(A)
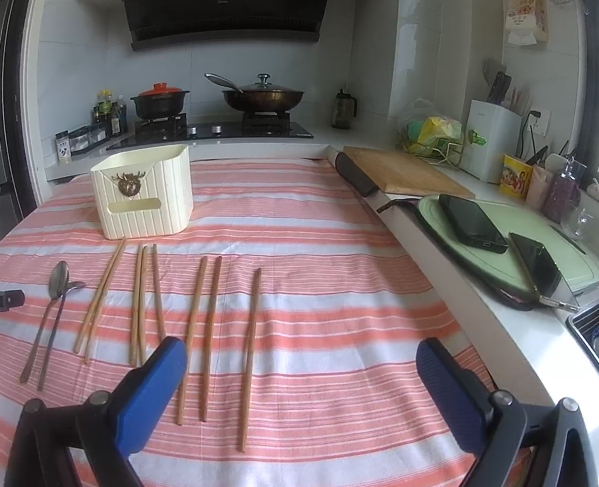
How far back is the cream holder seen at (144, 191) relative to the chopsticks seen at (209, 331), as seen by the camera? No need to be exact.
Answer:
roughly 111 millimeters
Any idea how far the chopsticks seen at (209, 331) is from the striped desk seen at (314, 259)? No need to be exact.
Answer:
roughly 181 millimeters
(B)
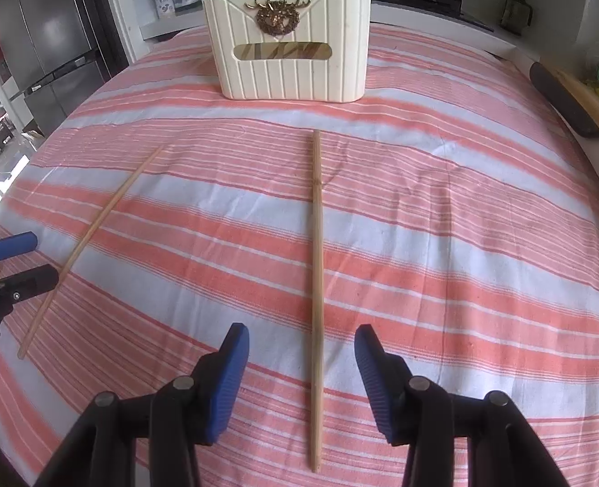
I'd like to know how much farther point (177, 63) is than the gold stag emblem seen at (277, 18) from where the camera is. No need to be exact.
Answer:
roughly 192 millimeters
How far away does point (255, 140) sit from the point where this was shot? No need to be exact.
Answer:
roughly 228 millimeters
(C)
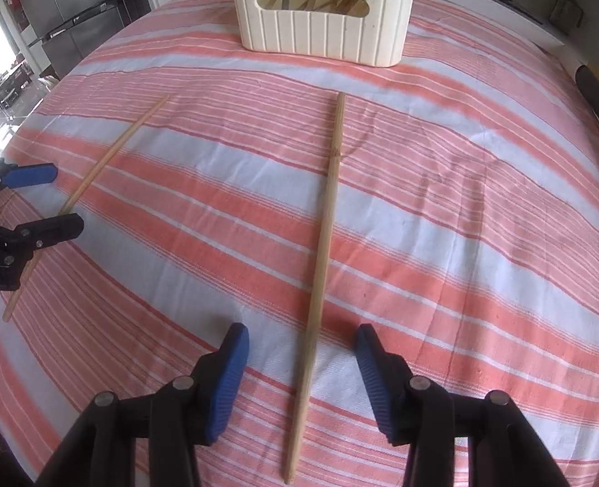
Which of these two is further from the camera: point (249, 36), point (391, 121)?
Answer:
point (249, 36)
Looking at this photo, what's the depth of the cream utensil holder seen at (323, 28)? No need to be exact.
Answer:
roughly 187 millimeters
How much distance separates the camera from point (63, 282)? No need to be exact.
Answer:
roughly 135 millimeters
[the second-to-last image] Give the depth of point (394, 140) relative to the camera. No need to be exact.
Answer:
roughly 222 millimeters
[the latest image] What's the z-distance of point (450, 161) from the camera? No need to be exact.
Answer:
roughly 161 millimeters
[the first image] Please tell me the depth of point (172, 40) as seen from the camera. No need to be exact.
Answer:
roughly 928 millimeters
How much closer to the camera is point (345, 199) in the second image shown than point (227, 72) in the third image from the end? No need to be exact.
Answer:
950 millimeters
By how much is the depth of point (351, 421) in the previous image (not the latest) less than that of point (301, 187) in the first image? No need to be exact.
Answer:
509 millimeters
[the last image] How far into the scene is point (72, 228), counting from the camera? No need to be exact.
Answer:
roughly 142 millimeters
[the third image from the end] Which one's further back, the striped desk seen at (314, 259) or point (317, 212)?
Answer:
point (317, 212)
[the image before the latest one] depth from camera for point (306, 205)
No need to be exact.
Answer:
roughly 186 millimeters
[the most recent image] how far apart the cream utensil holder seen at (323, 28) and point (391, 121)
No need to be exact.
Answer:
roughly 109 millimeters
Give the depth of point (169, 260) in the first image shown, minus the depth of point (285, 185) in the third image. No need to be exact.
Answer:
207 millimeters
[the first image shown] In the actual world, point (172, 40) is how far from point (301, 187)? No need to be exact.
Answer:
roughly 1047 millimeters
